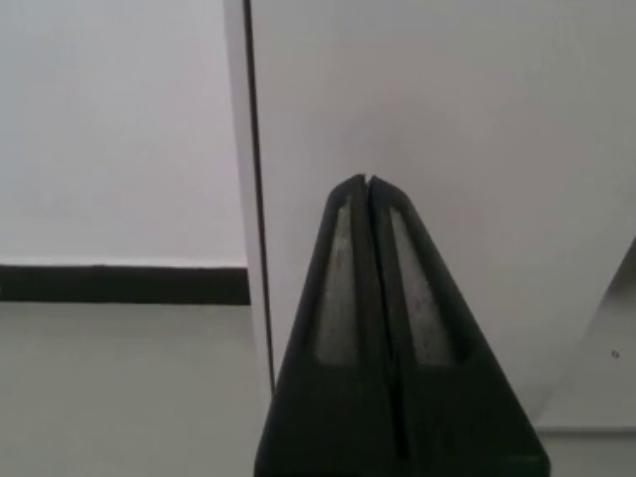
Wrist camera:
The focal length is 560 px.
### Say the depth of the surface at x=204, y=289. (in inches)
32.7 inches

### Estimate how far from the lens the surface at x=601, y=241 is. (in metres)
0.391 metres

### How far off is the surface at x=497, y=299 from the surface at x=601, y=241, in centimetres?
8.5 centimetres

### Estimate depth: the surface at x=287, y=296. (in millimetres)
409 millimetres

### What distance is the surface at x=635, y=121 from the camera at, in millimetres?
322 millimetres

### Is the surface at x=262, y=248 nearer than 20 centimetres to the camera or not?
no

